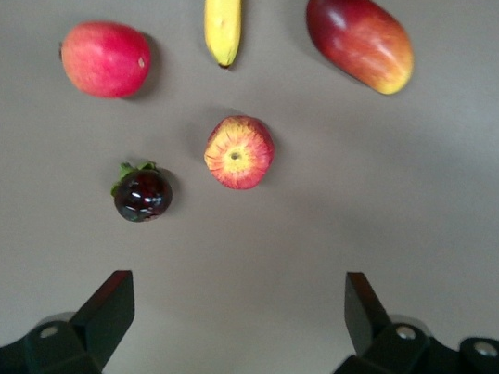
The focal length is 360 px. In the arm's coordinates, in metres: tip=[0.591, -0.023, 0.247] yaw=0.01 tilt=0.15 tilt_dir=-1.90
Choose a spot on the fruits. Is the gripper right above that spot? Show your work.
Fruits: pixel (239, 153)
Where the gripper would land: (261, 173)
Error right in the image: about -0.020 m
Error up in the image: about 0.020 m
Image right, in the arm's axes = (cos(yaw), sin(yaw)) = (cos(0.01), sin(0.01)) = (1.000, 0.010)
Image up, in the arm's axes = (-sin(yaw), cos(yaw)) = (-0.010, 1.000)
Move = error right * image right + error up * image up = -0.020 * (1.000, 0.010) + 0.020 * (-0.010, 1.000) = (-0.020, 0.020) m
Goal = tip + move = (0.591, -0.023) + (-0.020, 0.020) = (0.571, -0.003) m
Distance to move = sqrt((-0.020)^2 + 0.020^2) = 0.028 m
Lined up (within 0.02 m)? 0.028 >= 0.02, so no
